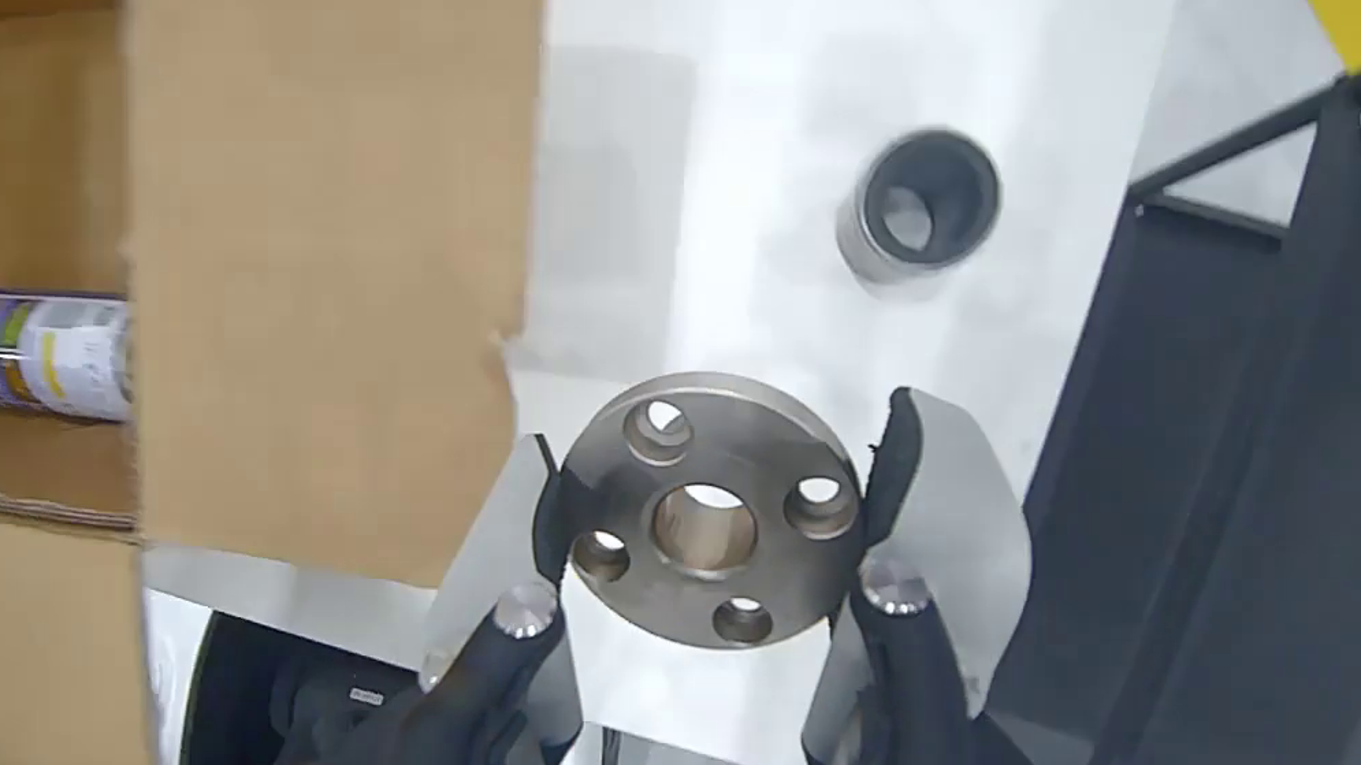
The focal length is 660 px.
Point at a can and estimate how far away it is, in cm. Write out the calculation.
Location: (14, 348)
Opposite edges: (9, 408), (13, 294)
Apparent size = √((13 − 9)² + (408 − 294)²) = 114 px
Physical size ≈ 5.6 cm
Depth = focal length × physical size ÷ apparent size = 660 × 5.6 ÷ 114 = 32.4 cm
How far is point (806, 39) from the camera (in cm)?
29.2
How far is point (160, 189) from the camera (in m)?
0.176
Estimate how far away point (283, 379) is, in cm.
18.2
